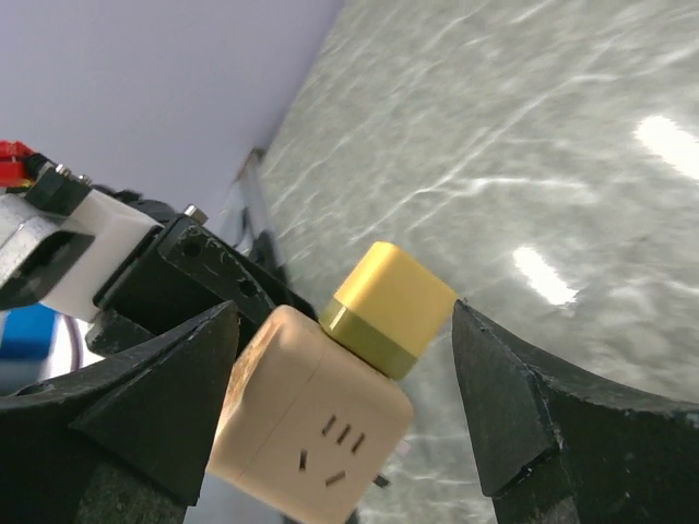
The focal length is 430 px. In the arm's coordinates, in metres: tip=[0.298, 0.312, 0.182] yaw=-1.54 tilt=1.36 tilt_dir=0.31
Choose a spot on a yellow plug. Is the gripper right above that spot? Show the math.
Yellow plug: at (391, 306)
Spot straight below the gripper: (395, 322)
Gap right in the picture ≈ -0.002 m
Gap up in the picture ≈ 0.006 m
Picture right, in the arm's axes = (cos(yaw), sin(yaw)) = (cos(-1.54), sin(-1.54)) = (0.031, -1.000)
Picture up, in the arm's axes = (-sin(yaw), cos(yaw)) = (1.000, 0.031)
Move = gap right × picture right + gap up × picture up = -0.002 × (0.031, -1.000) + 0.006 × (1.000, 0.031) = (0.006, 0.002) m
Goal = tip + move = (0.298, 0.312) + (0.006, 0.002) = (0.304, 0.314) m
Distance to move = √(0.006² + 0.002²) = 0.006 m
Lined up (within 0.02 m)? 0.006 < 0.02, so yes
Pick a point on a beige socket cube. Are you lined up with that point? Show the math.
Beige socket cube: at (311, 425)
Spot straight below the gripper: (395, 322)
Gap right in the picture ≈ -0.011 m
Gap up in the picture ≈ -0.037 m
Picture right, in the arm's axes = (cos(yaw), sin(yaw)) = (cos(-1.54), sin(-1.54)) = (0.031, -1.000)
Picture up, in the arm's axes = (-sin(yaw), cos(yaw)) = (1.000, 0.031)
Move = gap right × picture right + gap up × picture up = -0.011 × (0.031, -1.000) + (-0.037) × (1.000, 0.031) = (-0.037, 0.010) m
Goal = tip + move = (0.298, 0.312) + (-0.037, 0.010) = (0.261, 0.322) m
Distance to move = √((-0.037)² + 0.010²) = 0.038 m
Lined up (within 0.02 m)? 0.038 ≥ 0.02, so no
